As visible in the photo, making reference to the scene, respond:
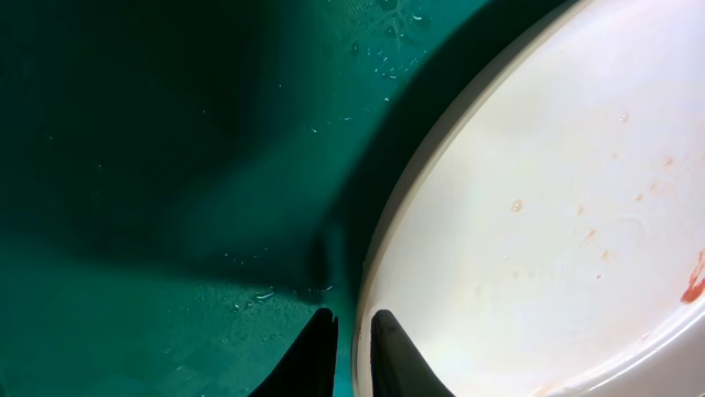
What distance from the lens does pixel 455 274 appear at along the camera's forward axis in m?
0.112

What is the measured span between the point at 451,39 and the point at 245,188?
58 mm

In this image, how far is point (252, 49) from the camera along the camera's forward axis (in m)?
0.071

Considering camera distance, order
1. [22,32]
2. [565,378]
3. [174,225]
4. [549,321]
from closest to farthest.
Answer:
[22,32], [174,225], [549,321], [565,378]

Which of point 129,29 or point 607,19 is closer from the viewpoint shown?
point 129,29

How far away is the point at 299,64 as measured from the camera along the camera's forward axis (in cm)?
7.4

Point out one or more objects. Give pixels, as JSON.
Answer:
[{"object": "orange smudges", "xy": [694, 280]}]

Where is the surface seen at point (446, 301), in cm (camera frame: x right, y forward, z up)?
(3.0, 11.6, -3.3)

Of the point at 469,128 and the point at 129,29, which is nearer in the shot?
the point at 129,29

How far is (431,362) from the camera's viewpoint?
4.96 inches

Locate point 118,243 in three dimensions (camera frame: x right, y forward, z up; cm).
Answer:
(-5.4, 8.1, -1.0)

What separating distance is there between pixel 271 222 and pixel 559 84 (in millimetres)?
84

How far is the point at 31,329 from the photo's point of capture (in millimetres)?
85

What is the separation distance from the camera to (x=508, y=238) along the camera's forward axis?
0.113 metres

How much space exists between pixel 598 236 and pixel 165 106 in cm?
14.1

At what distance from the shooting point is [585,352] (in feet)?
0.517

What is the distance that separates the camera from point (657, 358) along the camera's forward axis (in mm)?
174

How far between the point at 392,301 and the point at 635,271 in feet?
0.354
